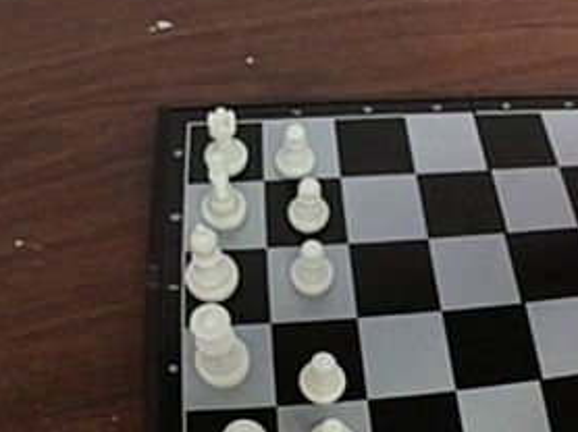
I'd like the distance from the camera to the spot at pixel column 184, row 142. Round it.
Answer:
12 inches.
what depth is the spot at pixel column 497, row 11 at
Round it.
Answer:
15 inches.
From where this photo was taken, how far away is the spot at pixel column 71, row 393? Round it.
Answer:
10 inches.
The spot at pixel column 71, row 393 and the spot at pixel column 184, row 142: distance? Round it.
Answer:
5 inches.
